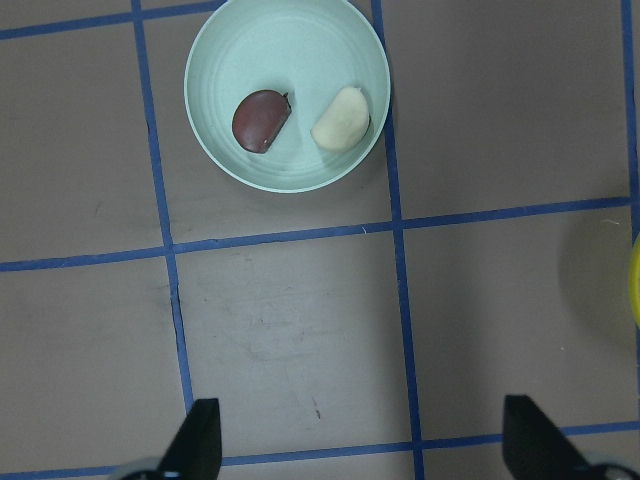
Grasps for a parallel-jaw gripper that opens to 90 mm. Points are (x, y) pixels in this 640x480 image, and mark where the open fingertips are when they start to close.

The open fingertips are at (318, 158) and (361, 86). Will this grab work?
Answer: Yes

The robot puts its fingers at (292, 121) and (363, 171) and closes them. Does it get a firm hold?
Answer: No

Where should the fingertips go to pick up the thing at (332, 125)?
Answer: [[327, 95], [351, 157]]

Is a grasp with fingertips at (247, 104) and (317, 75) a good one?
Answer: No

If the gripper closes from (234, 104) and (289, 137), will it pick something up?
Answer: Yes

